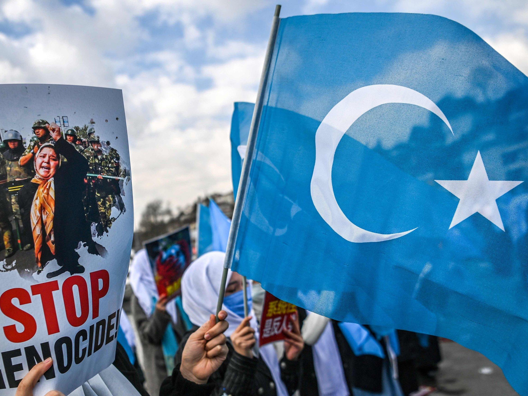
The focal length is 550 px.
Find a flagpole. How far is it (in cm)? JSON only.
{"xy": [246, 159], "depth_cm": 117.4}
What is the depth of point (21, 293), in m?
0.83
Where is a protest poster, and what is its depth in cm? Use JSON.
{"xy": [28, 228], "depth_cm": 82.1}
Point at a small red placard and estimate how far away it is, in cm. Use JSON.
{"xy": [275, 319], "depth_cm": 160.2}
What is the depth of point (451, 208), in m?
1.07
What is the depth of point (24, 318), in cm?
82.9
